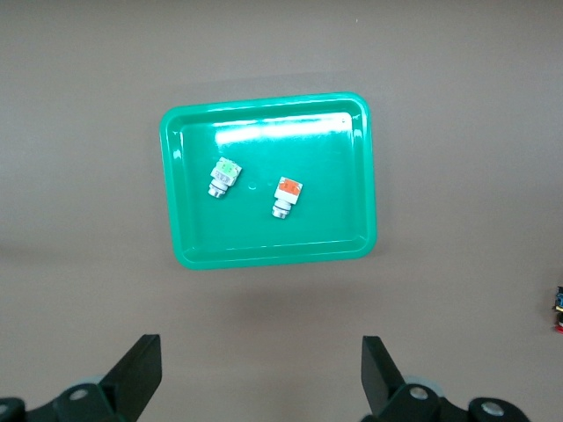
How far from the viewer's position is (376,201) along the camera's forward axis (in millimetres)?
572

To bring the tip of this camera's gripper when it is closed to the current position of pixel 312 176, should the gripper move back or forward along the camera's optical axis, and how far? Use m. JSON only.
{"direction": "forward", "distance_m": 0.406}

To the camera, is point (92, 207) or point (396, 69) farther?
point (92, 207)

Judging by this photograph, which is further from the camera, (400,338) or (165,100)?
(400,338)

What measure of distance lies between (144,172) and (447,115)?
51.1 cm

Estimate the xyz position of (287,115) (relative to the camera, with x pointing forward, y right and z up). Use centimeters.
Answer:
(55.7, 0.5, 16.2)

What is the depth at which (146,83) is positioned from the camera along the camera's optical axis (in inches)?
21.96

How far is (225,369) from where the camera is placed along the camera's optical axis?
24.11 inches

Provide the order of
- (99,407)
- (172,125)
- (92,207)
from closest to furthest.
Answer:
(99,407)
(172,125)
(92,207)

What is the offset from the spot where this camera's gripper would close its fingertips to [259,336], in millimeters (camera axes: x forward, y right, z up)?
(440, -33, -153)

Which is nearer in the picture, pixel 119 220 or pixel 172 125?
pixel 172 125

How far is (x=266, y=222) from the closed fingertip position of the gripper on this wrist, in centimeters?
41.9

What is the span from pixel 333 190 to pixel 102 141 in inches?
15.65

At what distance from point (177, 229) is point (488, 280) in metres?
0.54

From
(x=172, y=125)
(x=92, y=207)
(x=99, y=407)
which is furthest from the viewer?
(x=92, y=207)

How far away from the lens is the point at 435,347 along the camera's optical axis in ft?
1.97

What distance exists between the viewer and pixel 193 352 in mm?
610

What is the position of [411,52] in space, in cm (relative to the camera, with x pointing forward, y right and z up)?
(54.3, 20.4, 26.1)

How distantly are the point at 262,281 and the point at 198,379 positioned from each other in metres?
0.22

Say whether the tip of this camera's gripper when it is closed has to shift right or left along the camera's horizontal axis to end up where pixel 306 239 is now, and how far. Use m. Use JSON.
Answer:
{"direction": "right", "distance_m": 0.048}

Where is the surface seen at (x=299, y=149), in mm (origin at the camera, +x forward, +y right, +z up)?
(565, 25, 108)

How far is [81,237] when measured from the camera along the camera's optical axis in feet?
1.94

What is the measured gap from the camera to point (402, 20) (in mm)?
538

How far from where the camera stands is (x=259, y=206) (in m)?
0.58

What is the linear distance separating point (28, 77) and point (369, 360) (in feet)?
2.25

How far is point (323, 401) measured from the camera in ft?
2.02

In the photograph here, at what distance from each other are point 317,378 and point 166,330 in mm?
283
